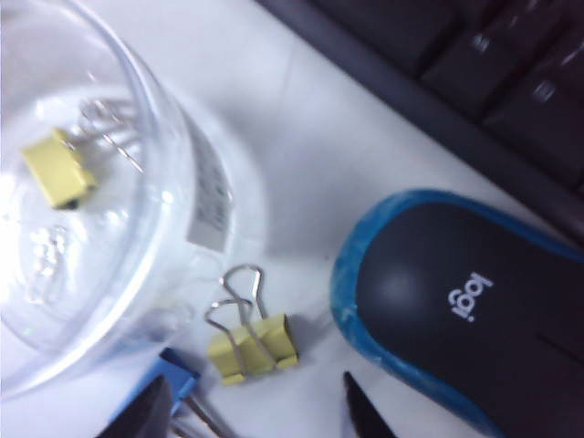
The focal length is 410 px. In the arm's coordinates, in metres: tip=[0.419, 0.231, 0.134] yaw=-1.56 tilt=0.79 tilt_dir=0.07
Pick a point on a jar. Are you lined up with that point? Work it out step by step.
Jar: pixel (162, 233)
Spot straight below the gripper: (277, 362)
Offset right in the image: about -0.021 m
Offset up in the image: about 0.031 m
Image right, in the arm's axes = (cos(yaw), sin(yaw)) = (cos(-1.56), sin(-1.56)) = (0.011, -1.000)
Image up, in the arm's axes = (-sin(yaw), cos(yaw)) = (1.000, 0.011)
Move = offset right * image right + offset up * image up = -0.021 * (0.011, -1.000) + 0.031 * (1.000, 0.011) = (0.031, 0.021) m
Target = tip + move = (0.419, 0.231) + (0.031, 0.021) = (0.450, 0.252) m
Length of the move = sqrt(0.031^2 + 0.021^2) = 0.037 m
Lined up (within 0.02 m)? 0.037 >= 0.02, so no
